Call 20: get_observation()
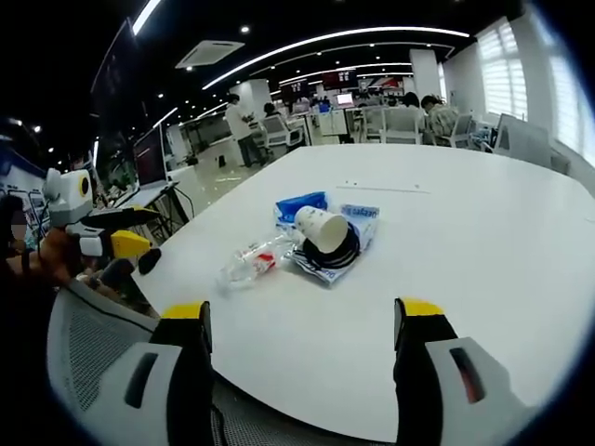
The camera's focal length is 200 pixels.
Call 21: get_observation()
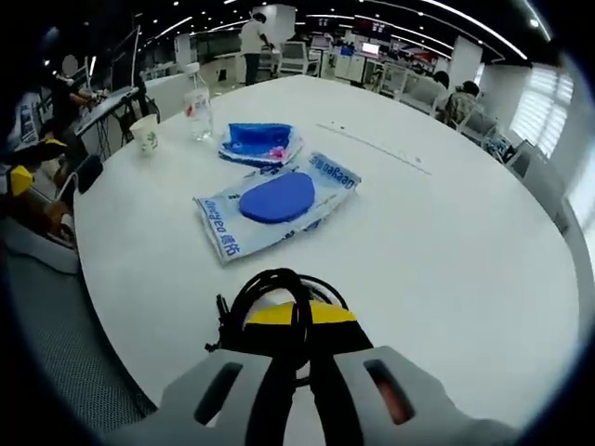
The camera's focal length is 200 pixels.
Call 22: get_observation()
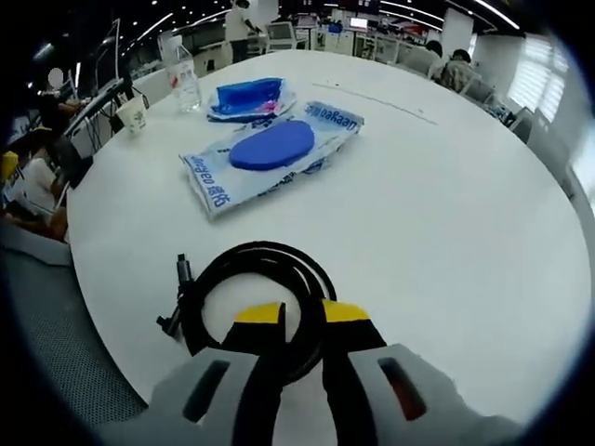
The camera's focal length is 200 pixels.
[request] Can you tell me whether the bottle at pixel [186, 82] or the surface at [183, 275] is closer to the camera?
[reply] surface at [183, 275]
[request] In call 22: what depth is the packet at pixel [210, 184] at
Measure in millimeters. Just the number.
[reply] 180
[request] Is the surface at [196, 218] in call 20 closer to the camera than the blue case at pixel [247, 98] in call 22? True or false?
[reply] false
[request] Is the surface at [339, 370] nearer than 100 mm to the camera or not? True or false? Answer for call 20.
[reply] false
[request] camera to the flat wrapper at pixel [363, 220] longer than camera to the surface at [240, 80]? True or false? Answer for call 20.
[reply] false
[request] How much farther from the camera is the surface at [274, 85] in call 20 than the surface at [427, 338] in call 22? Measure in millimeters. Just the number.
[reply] 5159
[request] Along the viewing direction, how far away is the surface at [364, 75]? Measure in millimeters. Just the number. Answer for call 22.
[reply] 452
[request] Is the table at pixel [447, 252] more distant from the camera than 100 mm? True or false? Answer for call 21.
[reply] true
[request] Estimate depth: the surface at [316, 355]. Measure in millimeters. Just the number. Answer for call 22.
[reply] 102
